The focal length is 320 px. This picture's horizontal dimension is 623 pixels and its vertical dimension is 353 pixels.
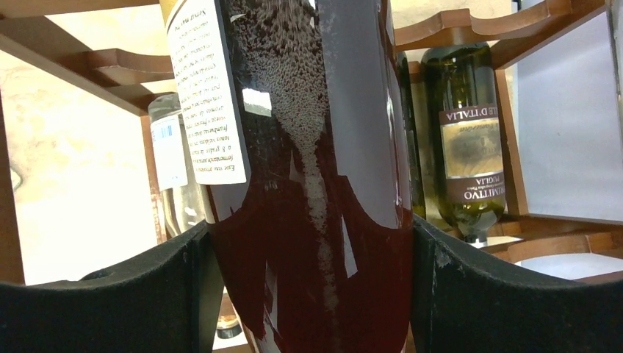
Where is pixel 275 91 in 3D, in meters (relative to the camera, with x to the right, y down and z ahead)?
(-0.011, -0.024, 0.084)

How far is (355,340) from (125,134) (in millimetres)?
393

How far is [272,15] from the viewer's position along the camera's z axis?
0.263 feet

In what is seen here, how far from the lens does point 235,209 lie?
0.095 m

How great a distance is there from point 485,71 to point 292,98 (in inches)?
13.12

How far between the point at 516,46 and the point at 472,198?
0.549ft

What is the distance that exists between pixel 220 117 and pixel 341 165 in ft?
0.119

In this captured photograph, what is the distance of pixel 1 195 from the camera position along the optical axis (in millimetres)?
153

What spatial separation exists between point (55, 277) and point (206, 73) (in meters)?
0.426

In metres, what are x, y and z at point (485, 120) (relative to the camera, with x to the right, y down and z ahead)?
(0.176, -0.064, 0.332)

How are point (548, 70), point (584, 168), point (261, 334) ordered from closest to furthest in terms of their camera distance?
point (261, 334) < point (584, 168) < point (548, 70)

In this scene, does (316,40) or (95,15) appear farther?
(95,15)

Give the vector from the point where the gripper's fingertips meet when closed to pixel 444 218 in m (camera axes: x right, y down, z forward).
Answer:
(0.154, 0.029, 0.233)

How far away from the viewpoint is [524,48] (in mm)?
329

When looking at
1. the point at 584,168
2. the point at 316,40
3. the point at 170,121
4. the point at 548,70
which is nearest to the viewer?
the point at 316,40

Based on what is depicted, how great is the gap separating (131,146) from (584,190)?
550 mm

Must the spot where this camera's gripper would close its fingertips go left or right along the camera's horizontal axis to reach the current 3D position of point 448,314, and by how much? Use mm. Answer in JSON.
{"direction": "right", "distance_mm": 37}

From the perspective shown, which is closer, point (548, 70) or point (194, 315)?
point (194, 315)

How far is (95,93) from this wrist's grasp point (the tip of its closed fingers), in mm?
235

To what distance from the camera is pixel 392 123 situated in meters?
0.095

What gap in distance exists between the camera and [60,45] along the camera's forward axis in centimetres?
21.3

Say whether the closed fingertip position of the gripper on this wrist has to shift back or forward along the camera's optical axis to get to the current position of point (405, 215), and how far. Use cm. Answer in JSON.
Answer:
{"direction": "back", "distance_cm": 4.6}

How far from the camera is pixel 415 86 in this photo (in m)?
0.387

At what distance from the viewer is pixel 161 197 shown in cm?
32.5

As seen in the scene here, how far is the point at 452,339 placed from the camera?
0.278 feet

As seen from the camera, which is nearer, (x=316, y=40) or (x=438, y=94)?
(x=316, y=40)

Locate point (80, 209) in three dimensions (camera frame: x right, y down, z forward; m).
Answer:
(-0.285, 0.033, 0.379)
